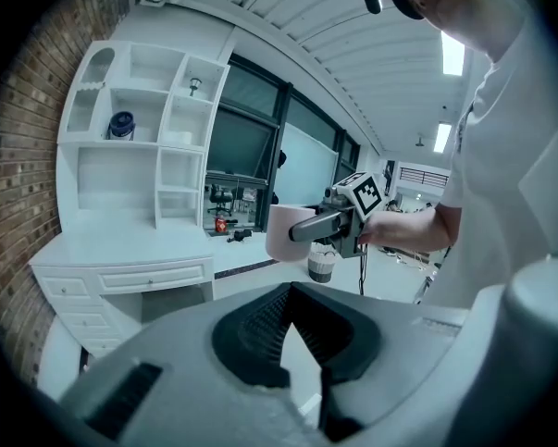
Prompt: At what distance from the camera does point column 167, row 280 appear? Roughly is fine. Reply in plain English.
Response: The picture puts point column 167, row 280 at a depth of 2 ft.

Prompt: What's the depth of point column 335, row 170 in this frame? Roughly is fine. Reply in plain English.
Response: The camera's distance to point column 335, row 170 comes out to 9 ft.

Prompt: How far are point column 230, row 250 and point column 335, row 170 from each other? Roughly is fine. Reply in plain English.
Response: The distance separating point column 230, row 250 and point column 335, row 170 is roughly 9 ft.

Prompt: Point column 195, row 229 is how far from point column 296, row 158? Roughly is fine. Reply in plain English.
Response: A straight line from point column 296, row 158 to point column 195, row 229 would be 6 ft long.

